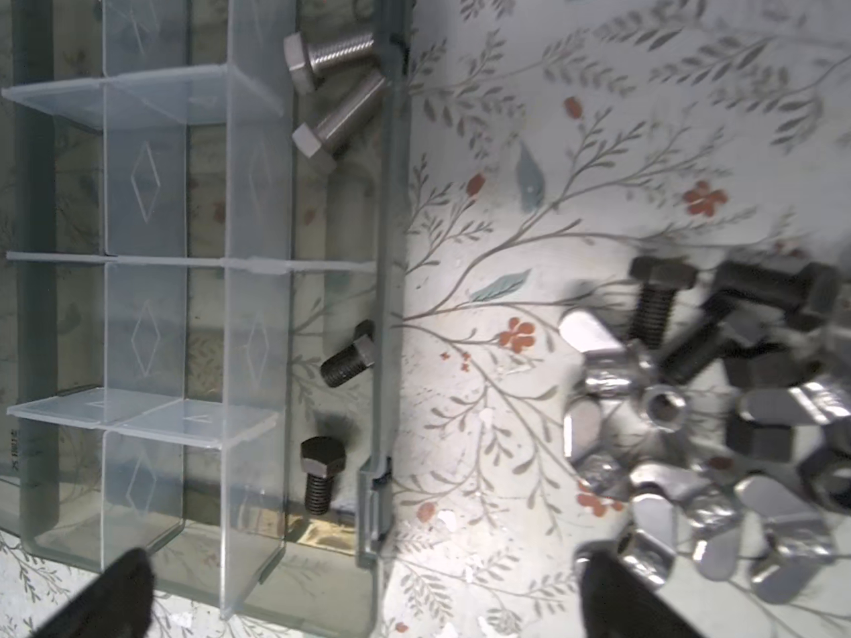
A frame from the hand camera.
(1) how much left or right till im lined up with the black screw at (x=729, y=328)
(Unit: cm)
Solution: 13.7 centimetres right
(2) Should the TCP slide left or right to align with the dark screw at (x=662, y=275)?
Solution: right
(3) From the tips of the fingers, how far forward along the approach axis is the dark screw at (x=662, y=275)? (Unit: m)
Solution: about 0.099 metres
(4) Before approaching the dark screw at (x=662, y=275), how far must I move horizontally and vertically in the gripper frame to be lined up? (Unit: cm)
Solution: 11.5 centimetres right, 2.3 centimetres up
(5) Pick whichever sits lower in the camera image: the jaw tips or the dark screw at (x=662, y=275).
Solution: the jaw tips
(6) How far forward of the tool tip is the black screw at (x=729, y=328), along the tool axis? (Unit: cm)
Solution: about 8.6 centimetres
